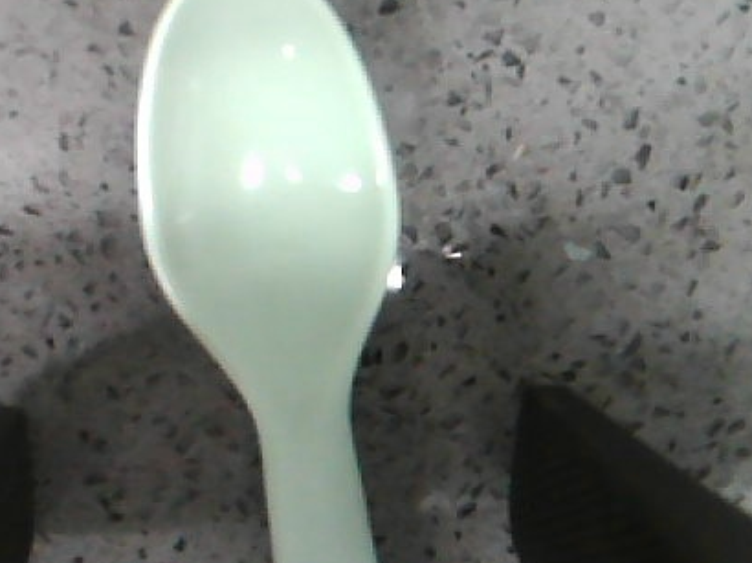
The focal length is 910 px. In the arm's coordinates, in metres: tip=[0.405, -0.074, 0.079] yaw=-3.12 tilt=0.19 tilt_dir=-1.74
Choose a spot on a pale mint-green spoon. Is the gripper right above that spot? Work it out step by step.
Pale mint-green spoon: pixel (265, 175)
Where the gripper would land: (267, 457)
Error right in the image ≈ -0.001 m
Error up in the image ≈ 0.038 m
Image right, in the arm's axes = (cos(yaw), sin(yaw)) = (cos(-3.12), sin(-3.12)) = (-1.000, -0.022)
Image up, in the arm's axes = (-sin(yaw), cos(yaw)) = (0.022, -1.000)
Move = error right × image right + error up × image up = -0.001 × (-1.000, -0.022) + 0.038 × (0.022, -1.000) = (0.002, -0.038) m
New position = tip + move = (0.405, -0.074) + (0.002, -0.038) = (0.407, -0.112) m
Length of the move = √(0.002² + (-0.038)²) = 0.038 m
Lined up (within 0.02 m)? 0.038 ≥ 0.02, so no
